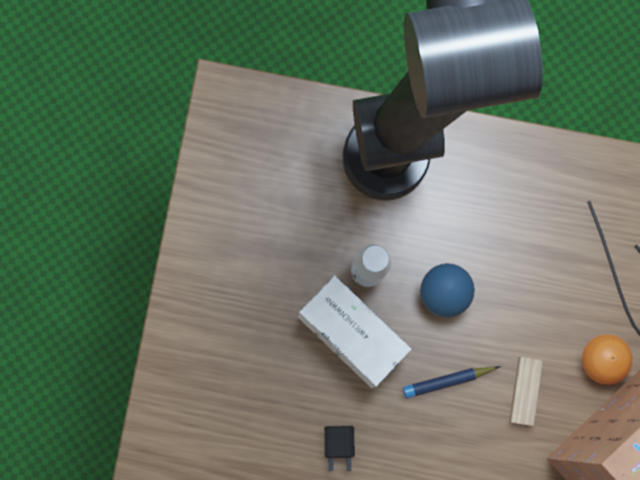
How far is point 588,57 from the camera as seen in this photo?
2628 mm

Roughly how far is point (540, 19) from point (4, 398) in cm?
116.7

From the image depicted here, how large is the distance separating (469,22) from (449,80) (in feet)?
0.153

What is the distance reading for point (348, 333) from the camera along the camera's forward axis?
5.657ft

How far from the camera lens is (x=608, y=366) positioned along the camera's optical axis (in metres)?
1.755

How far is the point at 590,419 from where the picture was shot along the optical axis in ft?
5.842

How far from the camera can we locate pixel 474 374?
1787mm

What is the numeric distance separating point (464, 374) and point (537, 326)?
113mm

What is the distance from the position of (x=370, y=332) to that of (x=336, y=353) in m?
0.080

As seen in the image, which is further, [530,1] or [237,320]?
[530,1]

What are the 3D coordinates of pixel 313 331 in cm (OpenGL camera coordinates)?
(-0.8, -11.3, -179.2)

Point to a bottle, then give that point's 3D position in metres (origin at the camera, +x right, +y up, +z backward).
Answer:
(371,265), at (0.060, -0.030, -1.690)

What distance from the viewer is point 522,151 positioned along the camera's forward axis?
72.50 inches

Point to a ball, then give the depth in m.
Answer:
[447,290], 1.748 m

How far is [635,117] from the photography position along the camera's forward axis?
2617 mm

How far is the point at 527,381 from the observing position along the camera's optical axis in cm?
178.6

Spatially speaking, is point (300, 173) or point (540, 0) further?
point (540, 0)

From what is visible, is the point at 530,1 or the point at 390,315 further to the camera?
the point at 530,1

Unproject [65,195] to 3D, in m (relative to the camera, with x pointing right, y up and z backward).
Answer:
(-0.449, 0.078, -2.562)
